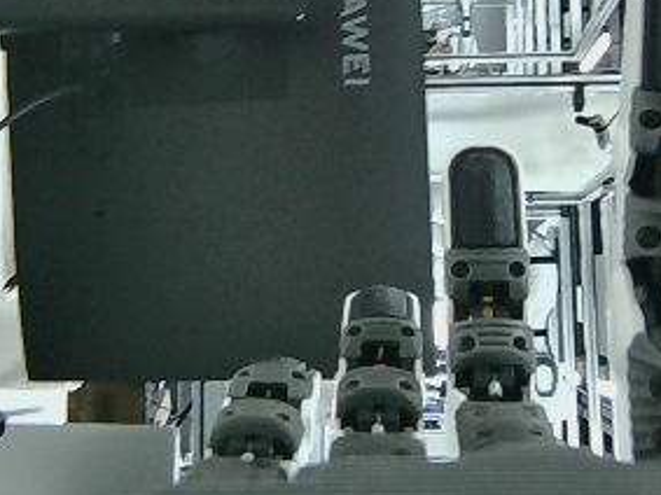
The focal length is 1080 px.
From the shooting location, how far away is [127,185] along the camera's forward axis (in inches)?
31.89

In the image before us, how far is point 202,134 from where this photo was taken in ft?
2.60

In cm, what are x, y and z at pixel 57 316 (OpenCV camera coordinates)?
(-20.5, 5.1, 83.6)

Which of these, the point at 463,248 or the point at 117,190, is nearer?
the point at 463,248

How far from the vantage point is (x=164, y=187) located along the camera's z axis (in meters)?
0.80

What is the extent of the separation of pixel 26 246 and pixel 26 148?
0.07 meters

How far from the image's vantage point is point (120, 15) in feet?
2.34

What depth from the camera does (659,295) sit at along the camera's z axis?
185 millimetres

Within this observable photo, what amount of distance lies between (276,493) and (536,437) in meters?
0.08

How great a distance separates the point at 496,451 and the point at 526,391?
93 mm

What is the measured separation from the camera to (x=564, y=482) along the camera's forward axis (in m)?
0.12

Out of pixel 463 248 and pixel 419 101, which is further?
pixel 419 101

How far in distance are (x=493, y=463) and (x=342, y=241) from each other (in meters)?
0.66

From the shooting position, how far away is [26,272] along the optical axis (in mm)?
839

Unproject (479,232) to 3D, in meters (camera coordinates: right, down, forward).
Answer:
(0.033, -0.003, 0.237)

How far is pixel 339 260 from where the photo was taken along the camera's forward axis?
782 millimetres

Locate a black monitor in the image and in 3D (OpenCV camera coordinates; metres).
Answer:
(216, 8), at (-0.075, -0.158, 0.713)
